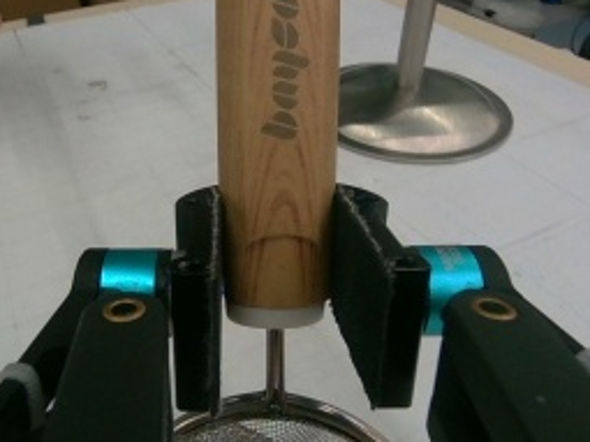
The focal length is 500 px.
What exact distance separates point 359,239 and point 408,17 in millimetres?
291

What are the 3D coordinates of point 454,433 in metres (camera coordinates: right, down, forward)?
(0.021, 0.029, 0.072)

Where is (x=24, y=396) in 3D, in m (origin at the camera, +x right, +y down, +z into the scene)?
(-0.034, 0.022, 0.059)

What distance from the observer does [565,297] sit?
247 millimetres

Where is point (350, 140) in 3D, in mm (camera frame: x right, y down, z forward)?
(35, -53, 336)

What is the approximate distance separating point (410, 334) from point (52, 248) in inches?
8.81

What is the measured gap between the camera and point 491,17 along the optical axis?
2.616m

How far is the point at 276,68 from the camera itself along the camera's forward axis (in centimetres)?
8.3

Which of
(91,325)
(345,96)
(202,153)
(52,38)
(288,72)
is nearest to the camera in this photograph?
(91,325)

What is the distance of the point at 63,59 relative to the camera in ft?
1.419

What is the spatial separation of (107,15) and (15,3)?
4.409ft

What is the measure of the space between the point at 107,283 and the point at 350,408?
0.144 m

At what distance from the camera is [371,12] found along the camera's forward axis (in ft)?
1.793

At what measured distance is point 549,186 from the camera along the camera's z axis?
1.030 ft

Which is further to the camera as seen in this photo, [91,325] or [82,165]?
[82,165]

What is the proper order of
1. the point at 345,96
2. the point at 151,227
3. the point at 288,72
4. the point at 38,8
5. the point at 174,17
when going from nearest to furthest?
the point at 288,72 < the point at 151,227 < the point at 345,96 < the point at 174,17 < the point at 38,8

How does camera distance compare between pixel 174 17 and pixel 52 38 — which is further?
pixel 174 17

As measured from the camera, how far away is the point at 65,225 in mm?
264

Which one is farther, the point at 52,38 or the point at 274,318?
the point at 52,38

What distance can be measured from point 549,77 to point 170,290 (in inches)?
17.21

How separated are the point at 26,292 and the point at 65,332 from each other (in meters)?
0.186

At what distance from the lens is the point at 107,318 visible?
0.063 m

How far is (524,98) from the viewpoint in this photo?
0.400 meters
